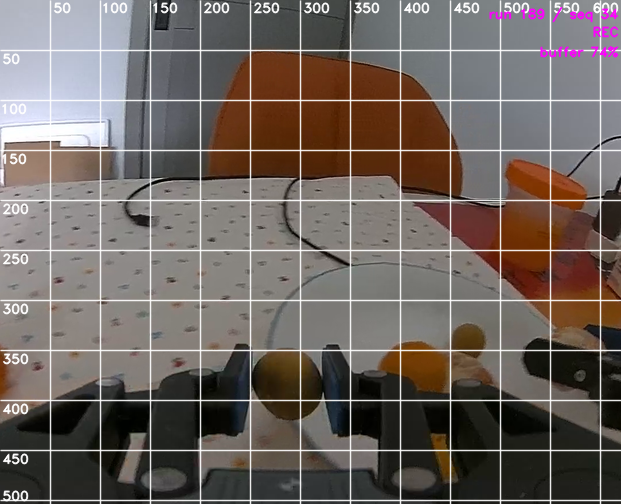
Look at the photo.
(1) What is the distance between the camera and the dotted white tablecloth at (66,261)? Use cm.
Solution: Seen from the camera, the dotted white tablecloth at (66,261) lies at a depth of 30.5 centimetres.
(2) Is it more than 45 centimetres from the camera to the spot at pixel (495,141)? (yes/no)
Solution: Yes
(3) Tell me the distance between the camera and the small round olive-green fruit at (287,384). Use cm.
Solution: The camera is separated from the small round olive-green fruit at (287,384) by 13.1 centimetres.
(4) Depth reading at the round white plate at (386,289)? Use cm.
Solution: The distance from the camera to the round white plate at (386,289) is 30.2 centimetres.
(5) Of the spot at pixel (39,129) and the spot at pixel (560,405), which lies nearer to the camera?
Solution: Of the spot at pixel (39,129) and the spot at pixel (560,405), nearest the camera position is the spot at pixel (560,405).
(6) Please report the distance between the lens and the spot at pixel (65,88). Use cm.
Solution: From where the picture was taken, the spot at pixel (65,88) is about 131.5 centimetres away.
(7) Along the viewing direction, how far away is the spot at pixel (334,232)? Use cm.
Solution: The spot at pixel (334,232) has a depth from the camera of 42.3 centimetres.
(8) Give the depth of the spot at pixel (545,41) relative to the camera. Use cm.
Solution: In this image, the depth of the spot at pixel (545,41) is roughly 80.5 centimetres.
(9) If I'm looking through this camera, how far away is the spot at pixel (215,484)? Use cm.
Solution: The spot at pixel (215,484) is at a depth of 5.7 centimetres.
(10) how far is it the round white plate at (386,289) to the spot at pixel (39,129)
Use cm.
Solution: In the real scene, the round white plate at (386,289) and the spot at pixel (39,129) are separated by 156.4 centimetres, point to point.
